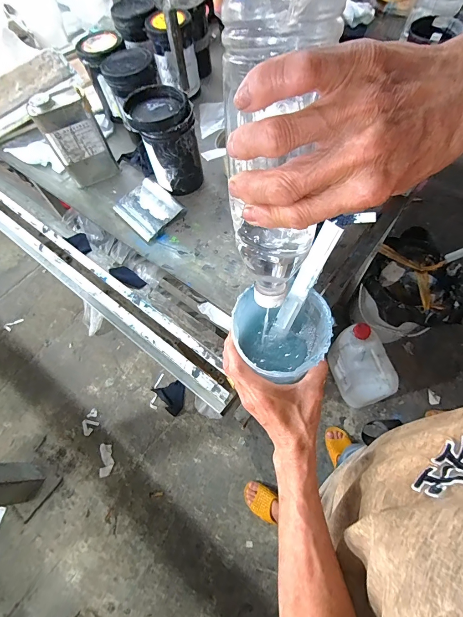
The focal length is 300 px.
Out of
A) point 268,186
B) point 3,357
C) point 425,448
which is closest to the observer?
point 268,186

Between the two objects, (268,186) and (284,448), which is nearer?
(268,186)

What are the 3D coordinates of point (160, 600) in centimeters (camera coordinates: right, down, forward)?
(-22.2, 91.0, 94.9)

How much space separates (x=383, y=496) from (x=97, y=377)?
1218 millimetres

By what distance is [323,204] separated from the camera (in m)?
0.175

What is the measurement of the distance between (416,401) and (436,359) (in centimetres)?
20.8

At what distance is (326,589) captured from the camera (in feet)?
0.893

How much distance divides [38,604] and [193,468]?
23.04 inches

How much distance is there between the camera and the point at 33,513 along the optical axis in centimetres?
105.0

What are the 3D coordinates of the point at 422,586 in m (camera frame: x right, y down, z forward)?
(0.114, 0.166, 0.183)

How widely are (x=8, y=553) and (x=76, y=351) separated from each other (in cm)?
69.6

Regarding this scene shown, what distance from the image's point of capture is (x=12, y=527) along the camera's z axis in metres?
1.031

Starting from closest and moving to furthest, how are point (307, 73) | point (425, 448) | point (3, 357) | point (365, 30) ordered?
point (307, 73) → point (425, 448) → point (365, 30) → point (3, 357)

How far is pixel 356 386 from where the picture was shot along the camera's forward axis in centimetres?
103.1

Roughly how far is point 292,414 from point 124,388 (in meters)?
1.071

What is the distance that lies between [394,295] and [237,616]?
111.1 centimetres

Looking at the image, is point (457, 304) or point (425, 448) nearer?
point (425, 448)

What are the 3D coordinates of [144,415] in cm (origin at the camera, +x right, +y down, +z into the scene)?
(-34.2, 41.9, 119.6)

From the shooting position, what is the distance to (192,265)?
581 millimetres

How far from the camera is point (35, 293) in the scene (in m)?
1.370

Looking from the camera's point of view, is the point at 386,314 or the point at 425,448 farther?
the point at 386,314

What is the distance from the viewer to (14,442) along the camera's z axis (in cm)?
115.4

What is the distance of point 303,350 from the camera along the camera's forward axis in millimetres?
356
